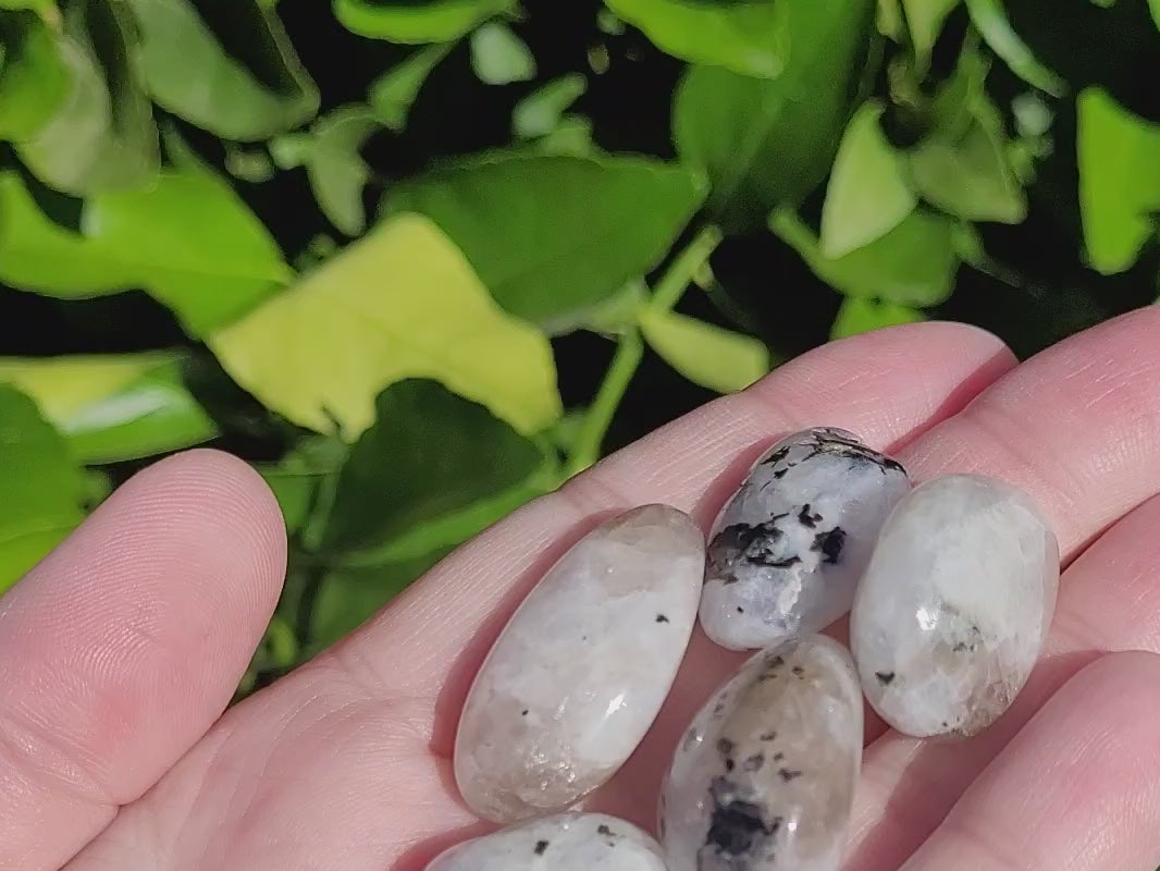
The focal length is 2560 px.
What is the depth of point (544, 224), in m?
0.288
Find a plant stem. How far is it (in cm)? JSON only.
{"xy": [633, 352], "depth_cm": 30.3}
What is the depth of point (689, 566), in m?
0.297
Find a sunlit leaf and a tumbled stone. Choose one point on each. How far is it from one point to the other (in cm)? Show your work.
Sunlit leaf: at (390, 338), depth ~ 28.8 cm
Tumbled stone: at (580, 666), depth ~ 28.8 cm
Difference across the image ~ 4.3 cm
Depth difference = 28.8 - 28.8 = 0.0 cm
Distance = sqrt(difference across the image**2 + depth difference**2) = sqrt(4.3**2 + 0.0**2) = 4.3 cm
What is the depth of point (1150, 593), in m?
0.295
